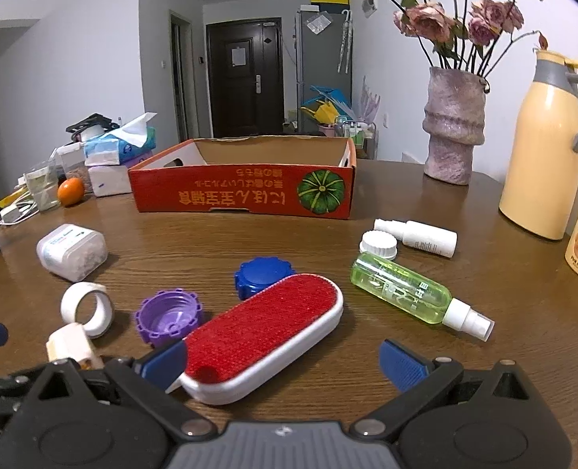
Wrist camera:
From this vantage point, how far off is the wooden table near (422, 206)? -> Approx. 42.6 cm
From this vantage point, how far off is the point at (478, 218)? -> Approx. 39.9 cm
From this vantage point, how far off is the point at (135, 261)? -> Approx. 30.3 cm
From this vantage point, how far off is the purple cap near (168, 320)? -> Approx. 21.4 cm
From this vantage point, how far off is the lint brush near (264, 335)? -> Approx. 17.4 cm
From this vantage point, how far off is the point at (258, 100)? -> Approx. 439.2 cm
